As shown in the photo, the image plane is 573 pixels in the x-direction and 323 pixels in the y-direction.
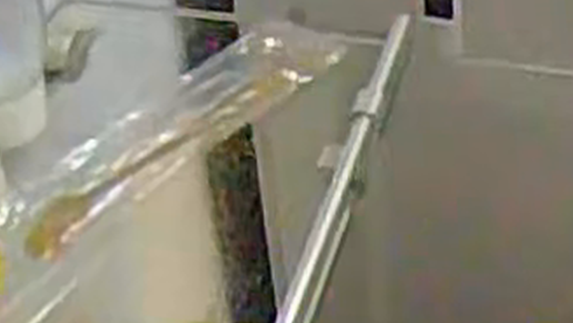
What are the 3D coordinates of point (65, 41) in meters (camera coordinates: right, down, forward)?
(-0.086, -0.047, 0.506)

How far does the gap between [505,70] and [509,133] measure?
38 mm

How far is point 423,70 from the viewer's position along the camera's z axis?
2.210 ft

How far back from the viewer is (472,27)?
26.05 inches

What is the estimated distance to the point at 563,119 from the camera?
68.5cm

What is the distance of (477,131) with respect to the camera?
2.271ft

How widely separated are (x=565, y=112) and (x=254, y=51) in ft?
0.82

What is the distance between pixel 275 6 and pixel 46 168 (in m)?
0.25

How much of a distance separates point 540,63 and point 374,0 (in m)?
0.10

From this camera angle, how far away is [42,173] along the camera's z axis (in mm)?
445

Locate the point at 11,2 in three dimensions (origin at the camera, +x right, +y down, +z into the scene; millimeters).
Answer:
(-93, -54, 439)

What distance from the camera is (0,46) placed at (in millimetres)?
445

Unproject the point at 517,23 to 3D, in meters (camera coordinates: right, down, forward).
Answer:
(0.122, -0.073, 0.664)

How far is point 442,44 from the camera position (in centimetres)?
66.6

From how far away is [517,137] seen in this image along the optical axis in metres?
0.69

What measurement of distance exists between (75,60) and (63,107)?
0.03m

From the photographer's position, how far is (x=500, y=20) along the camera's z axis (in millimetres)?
659

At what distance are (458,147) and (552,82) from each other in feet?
0.21
